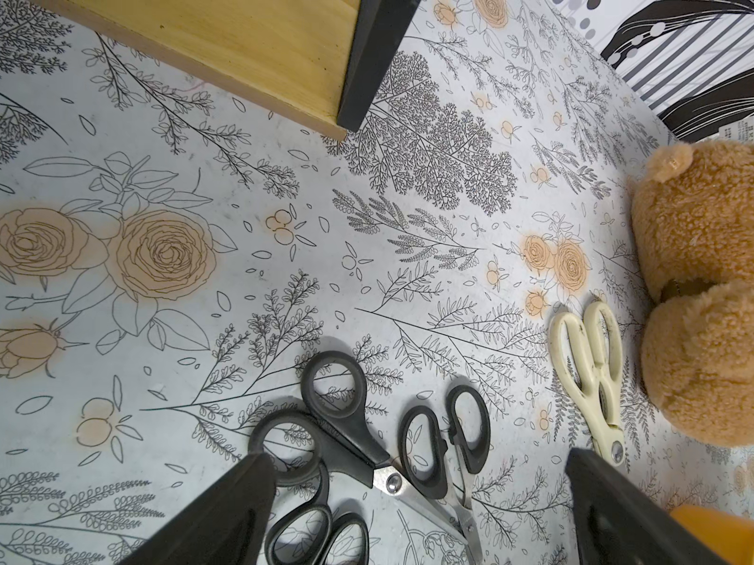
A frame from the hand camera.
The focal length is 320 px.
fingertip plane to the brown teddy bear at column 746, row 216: 177 millimetres
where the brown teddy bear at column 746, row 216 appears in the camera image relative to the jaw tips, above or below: above
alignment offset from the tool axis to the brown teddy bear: right: 254 millimetres / up: 21 millimetres
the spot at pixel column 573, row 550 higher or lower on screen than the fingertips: lower
